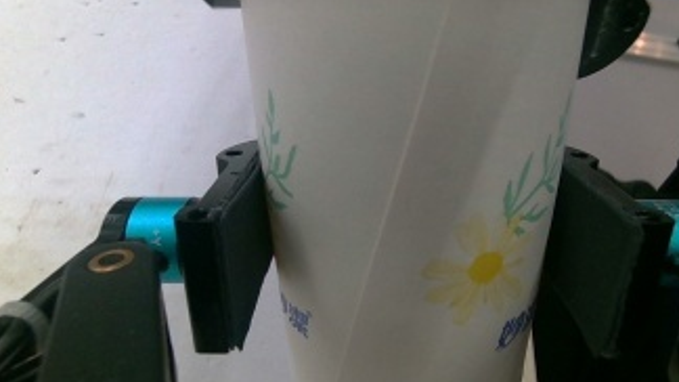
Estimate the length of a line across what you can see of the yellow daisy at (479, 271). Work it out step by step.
True size ≈ 1.6 cm
Edge pixels: (450, 308), (518, 223)
Size in pixels = √((518 − 450)² + (308 − 223)²) = 109 px
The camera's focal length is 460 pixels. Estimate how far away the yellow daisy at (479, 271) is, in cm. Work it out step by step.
Distance from the camera = focal length × true size ÷ size in pixels = 460 × 1.6 ÷ 109 = 6.8 cm
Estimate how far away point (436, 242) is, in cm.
6.2
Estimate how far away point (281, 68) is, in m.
0.065
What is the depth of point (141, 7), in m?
0.253
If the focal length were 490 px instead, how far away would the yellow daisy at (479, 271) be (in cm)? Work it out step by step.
Distance from the camera = focal length × true size ÷ size in pixels = 490 × 1.6 ÷ 109 = 7.2 cm
